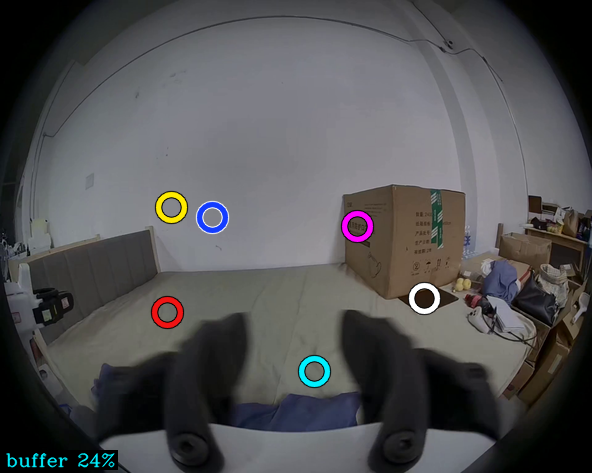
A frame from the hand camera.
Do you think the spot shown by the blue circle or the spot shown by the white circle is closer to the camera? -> The spot shown by the white circle.
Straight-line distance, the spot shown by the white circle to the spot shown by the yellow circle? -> 168.0 centimetres.
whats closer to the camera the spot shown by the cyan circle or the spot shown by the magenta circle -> The spot shown by the cyan circle.
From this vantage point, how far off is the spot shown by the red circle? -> 60.1 centimetres.
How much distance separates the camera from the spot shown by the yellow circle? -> 111.1 centimetres.
